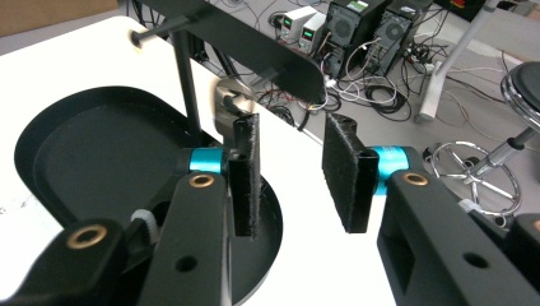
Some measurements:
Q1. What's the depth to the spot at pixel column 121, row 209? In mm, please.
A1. 270 millimeters

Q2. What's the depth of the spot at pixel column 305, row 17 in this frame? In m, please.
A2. 1.608 meters

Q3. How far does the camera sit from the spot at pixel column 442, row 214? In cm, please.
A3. 6.2 centimeters

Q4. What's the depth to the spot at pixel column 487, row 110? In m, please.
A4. 1.485 meters

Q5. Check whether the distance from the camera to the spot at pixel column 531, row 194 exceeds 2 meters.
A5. no

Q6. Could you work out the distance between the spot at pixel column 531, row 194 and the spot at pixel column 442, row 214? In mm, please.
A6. 1531 millimeters

